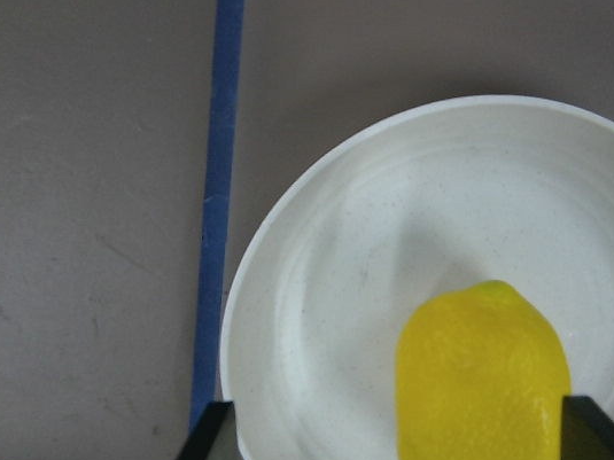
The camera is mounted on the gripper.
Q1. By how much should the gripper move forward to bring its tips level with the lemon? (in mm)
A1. 13 mm.

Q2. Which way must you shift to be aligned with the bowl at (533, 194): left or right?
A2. Right.

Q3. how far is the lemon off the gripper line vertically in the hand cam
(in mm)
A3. Up: 8 mm.

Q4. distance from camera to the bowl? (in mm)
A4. 215 mm.

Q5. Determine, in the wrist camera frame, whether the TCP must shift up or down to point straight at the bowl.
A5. Up.

